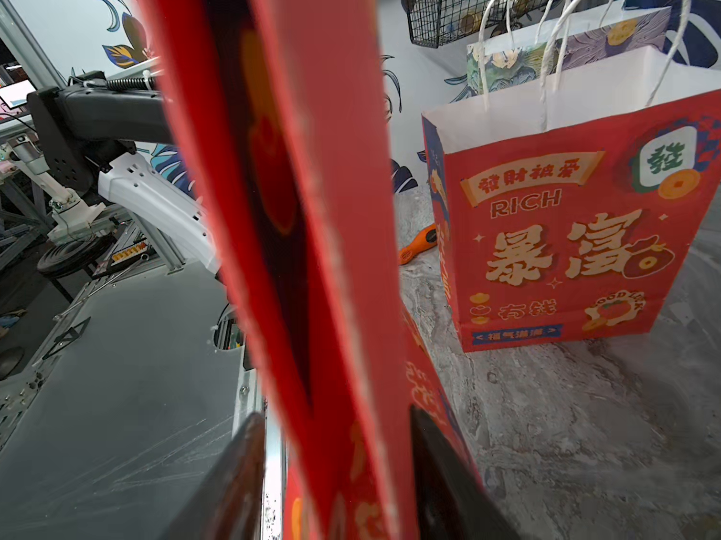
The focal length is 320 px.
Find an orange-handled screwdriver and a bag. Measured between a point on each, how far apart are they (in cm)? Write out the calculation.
Orange-handled screwdriver: at (417, 248), depth ≈ 58.1 cm
Bag: at (577, 171), depth ≈ 26.4 cm
Offset in the image plane ≈ 8.1 cm
Depth offset = 58.1 - 26.4 = 31.7 cm
Distance = √(offset in the image plane² + depth offset²) = √(8.1² + 31.7²) = 32.7 cm
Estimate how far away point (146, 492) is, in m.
0.402
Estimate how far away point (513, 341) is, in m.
0.398
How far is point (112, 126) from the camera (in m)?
0.369
